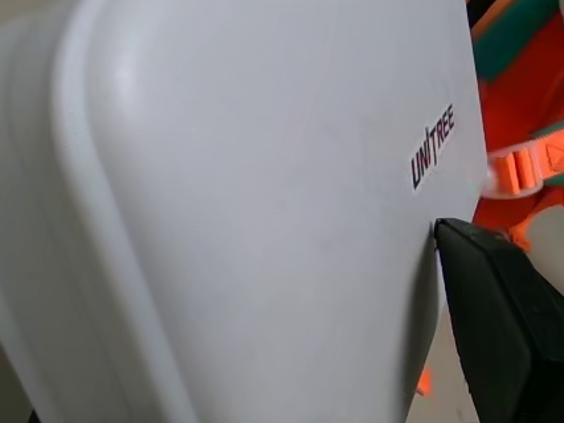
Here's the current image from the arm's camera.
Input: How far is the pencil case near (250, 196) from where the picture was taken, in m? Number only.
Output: 0.069
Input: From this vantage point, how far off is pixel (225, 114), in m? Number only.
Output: 0.067
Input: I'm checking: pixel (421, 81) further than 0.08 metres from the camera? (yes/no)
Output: Yes
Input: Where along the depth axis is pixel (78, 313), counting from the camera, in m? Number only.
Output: 0.062
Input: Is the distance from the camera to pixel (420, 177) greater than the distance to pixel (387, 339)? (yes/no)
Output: Yes
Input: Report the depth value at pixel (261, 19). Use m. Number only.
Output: 0.077
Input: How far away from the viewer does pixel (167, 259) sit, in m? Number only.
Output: 0.059
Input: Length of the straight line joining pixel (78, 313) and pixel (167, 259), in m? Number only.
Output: 0.014
